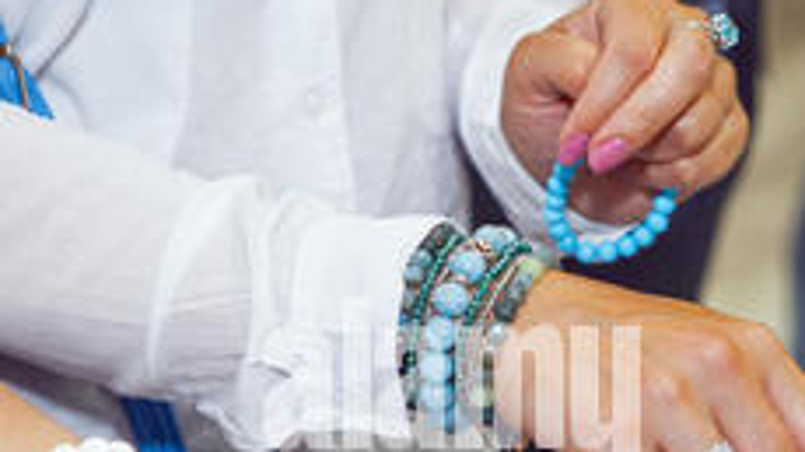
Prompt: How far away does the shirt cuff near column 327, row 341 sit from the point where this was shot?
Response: 1.074 m.

